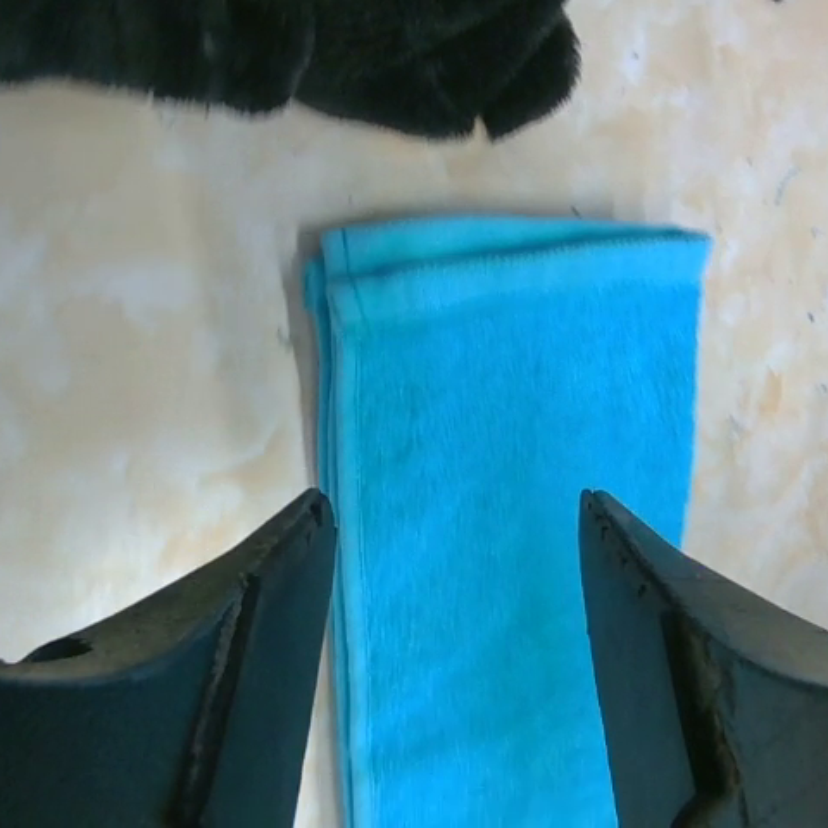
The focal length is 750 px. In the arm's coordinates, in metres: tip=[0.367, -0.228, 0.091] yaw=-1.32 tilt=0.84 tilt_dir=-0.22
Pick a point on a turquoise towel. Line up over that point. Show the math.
Turquoise towel: at (506, 326)
Where the gripper would land: (342, 451)
Offset right in the image: about 0.052 m
Offset up in the image: about 0.034 m
Image right, in the arm's axes = (cos(yaw), sin(yaw)) = (cos(-1.32), sin(-1.32)) = (0.248, -0.969)
Image up, in the arm's axes = (-sin(yaw), cos(yaw)) = (0.969, 0.248)
Move = offset right * image right + offset up * image up = 0.052 * (0.248, -0.969) + 0.034 * (0.969, 0.248) = (0.046, -0.042) m
Target = tip + move = (0.367, -0.228) + (0.046, -0.042) = (0.413, -0.270) m
Distance to move = sqrt(0.046^2 + (-0.042)^2) = 0.062 m
Lined up already (within 0.02 m)? 0.062 >= 0.02, so no
